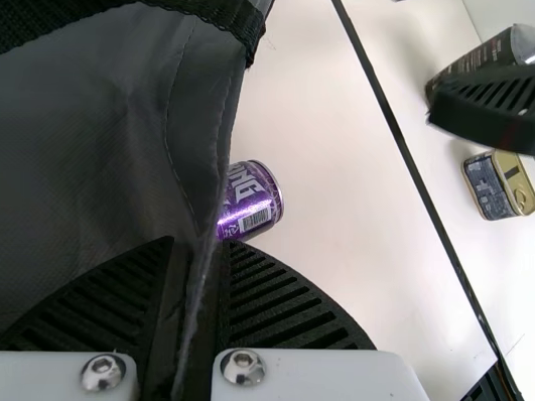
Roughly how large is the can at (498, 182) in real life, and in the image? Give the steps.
Actual size ≈ 8.9 cm
Edges: (485, 153), (513, 215)
Apparent size = √((513 − 485)² + (215 − 153)²) = 68 px
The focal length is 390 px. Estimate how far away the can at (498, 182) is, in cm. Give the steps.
Depth = focal length × actual size / apparent size = 390 × 8.9 / 68 = 51.0 cm
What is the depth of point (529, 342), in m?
0.536
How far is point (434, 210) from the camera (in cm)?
49.7
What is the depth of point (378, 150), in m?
0.471
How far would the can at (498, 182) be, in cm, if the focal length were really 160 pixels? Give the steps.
Depth = focal length × actual size / apparent size = 160 × 8.9 / 68 = 20.9 cm
